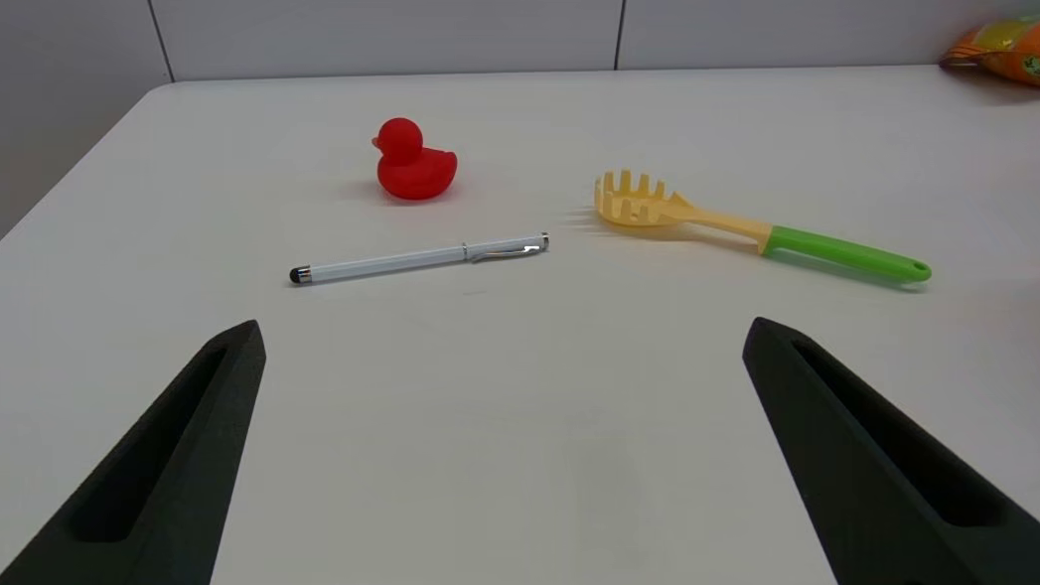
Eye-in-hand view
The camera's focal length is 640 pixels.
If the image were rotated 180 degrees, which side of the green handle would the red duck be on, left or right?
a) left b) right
b
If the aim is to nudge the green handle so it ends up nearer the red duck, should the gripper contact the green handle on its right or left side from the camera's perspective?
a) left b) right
b
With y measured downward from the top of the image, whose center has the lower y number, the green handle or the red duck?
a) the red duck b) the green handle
a
